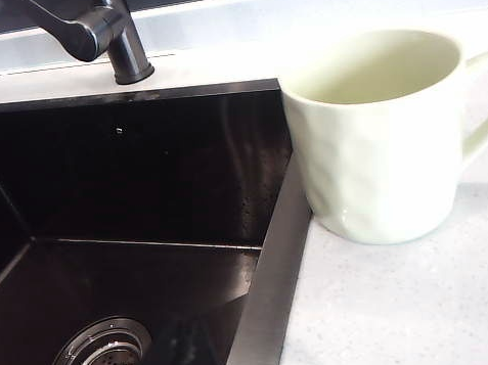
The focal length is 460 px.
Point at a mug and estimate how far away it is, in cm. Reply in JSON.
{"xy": [373, 109], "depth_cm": 20.0}
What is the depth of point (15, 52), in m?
0.673
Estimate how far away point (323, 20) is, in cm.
51.2
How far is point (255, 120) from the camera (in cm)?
45.1
